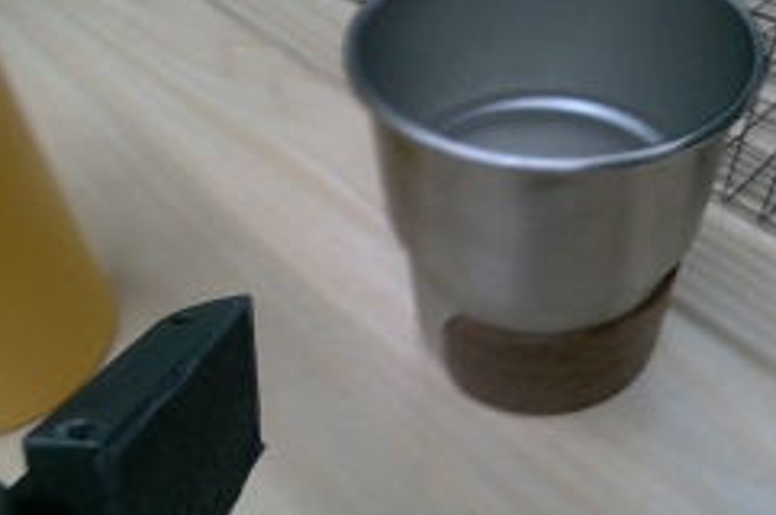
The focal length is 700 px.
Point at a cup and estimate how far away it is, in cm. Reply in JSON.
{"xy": [555, 59], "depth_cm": 17.0}
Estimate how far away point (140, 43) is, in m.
0.296
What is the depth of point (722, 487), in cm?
16.0
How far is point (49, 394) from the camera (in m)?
0.176
